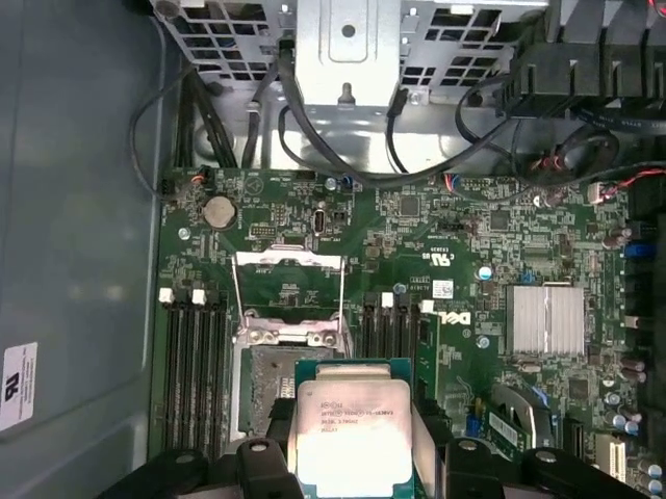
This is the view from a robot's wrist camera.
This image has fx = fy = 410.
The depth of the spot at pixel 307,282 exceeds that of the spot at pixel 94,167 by 6.7 cm.
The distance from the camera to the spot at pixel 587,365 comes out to 26.0 cm.
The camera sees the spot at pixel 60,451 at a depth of 18.2 cm.
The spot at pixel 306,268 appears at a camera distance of 26.6 cm.
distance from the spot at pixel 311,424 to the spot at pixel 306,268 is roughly 12.5 cm
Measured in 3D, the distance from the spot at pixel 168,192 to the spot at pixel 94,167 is 6.5 cm.
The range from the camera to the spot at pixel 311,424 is 15.4 cm.
